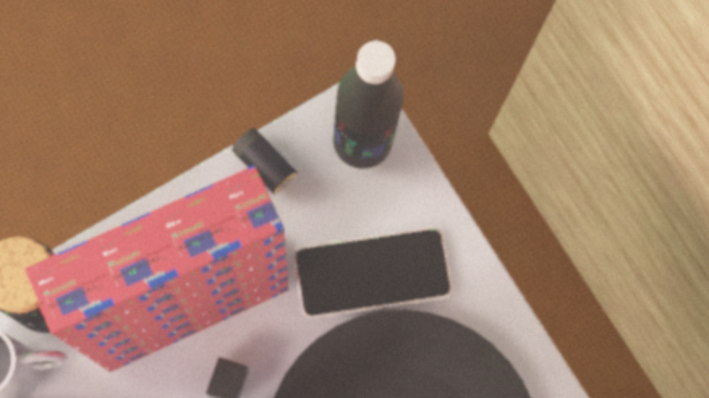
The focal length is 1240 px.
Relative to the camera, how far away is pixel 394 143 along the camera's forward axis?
124.7 cm

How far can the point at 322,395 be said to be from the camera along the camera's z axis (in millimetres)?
1175

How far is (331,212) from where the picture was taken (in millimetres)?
1227

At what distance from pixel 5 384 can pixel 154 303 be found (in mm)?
194

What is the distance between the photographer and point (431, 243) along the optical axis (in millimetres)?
1215

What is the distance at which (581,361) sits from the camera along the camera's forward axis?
195.5cm

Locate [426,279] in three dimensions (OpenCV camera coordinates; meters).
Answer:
(0.070, 0.078, 1.207)

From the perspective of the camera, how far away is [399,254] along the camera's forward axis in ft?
3.974

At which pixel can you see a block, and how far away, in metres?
[227, 381], 1.143 metres

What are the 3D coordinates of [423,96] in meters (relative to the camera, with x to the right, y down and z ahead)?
(0.112, -0.167, 2.049)

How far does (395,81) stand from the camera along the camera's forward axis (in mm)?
1092

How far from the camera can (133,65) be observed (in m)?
2.042
